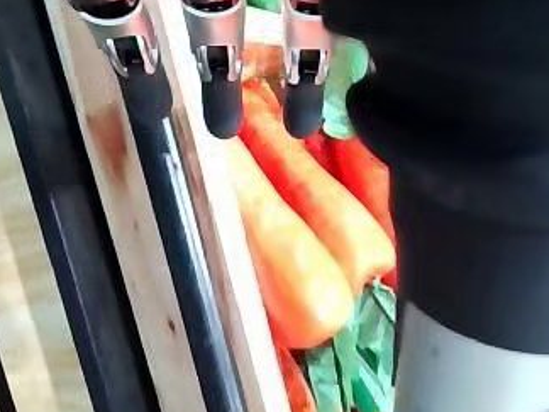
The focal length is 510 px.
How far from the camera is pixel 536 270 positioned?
6.0cm

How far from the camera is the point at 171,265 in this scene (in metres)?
0.225

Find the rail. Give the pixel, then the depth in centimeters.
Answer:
(210,394), 22.3 centimeters

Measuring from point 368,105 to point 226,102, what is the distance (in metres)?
0.104

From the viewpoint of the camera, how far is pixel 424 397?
76 mm

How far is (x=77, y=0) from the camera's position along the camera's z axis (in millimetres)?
117

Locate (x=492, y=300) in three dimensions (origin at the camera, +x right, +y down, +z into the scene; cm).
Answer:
(2.8, 1.2, 6.4)

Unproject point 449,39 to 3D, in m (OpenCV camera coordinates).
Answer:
(0.018, -0.017, 0.054)

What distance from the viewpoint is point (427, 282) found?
7.0 centimetres

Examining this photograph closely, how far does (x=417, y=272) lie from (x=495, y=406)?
22 mm

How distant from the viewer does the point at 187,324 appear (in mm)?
225

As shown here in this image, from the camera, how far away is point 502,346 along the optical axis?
2.62 inches

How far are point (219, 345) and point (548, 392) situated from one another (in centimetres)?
16.8

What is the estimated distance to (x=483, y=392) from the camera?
70mm
